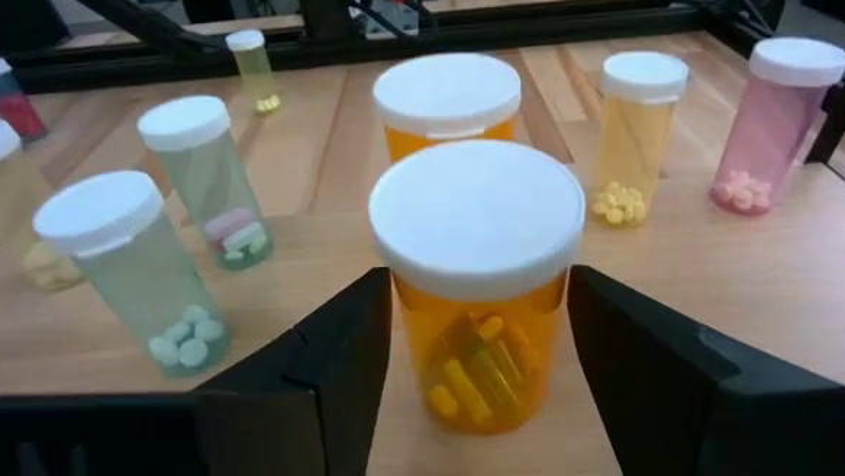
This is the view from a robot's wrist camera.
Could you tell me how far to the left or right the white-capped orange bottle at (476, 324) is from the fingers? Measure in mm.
Left 4 mm.
